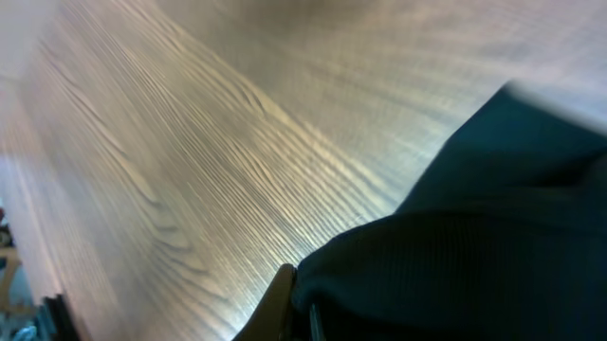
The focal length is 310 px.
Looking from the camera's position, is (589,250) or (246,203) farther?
(246,203)

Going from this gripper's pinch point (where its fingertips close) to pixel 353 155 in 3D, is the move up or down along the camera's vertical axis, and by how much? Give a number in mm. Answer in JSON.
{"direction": "up", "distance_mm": 45}

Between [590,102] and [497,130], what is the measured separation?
4.6 cm

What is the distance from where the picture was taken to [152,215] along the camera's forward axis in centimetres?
33.2

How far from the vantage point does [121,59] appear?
1.329 feet

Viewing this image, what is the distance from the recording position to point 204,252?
0.289 meters

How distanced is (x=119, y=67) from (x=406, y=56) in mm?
371

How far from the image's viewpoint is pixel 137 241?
338 mm

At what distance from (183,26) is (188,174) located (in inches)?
6.92

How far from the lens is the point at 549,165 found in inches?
6.77

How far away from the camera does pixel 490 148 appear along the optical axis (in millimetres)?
189

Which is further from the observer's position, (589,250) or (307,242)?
(307,242)

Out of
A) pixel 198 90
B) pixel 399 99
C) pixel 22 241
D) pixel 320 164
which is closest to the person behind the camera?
pixel 399 99

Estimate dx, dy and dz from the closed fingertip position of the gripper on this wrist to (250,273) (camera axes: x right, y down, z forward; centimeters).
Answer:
(-4.2, 5.4, 16.7)

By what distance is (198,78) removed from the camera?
1.073 ft

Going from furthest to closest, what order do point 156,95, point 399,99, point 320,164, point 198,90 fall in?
point 156,95 → point 198,90 → point 320,164 → point 399,99

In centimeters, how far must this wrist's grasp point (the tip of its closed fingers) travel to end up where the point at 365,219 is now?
13.5

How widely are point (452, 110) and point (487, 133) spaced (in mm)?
26

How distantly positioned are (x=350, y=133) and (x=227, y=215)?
0.135 metres

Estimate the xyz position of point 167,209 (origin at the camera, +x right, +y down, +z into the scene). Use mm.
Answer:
(-140, 43, 322)

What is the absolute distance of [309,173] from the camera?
248 mm

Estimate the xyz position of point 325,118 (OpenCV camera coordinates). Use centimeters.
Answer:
(2.0, -4.0, 24.8)

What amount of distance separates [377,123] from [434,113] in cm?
4.0

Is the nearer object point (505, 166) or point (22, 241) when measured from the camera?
point (505, 166)

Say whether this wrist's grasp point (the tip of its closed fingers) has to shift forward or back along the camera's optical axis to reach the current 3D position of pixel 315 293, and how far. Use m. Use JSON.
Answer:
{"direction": "back", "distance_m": 0.023}

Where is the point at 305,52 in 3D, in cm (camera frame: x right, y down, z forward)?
(0.4, -10.1, 26.7)

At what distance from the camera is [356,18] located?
248 millimetres
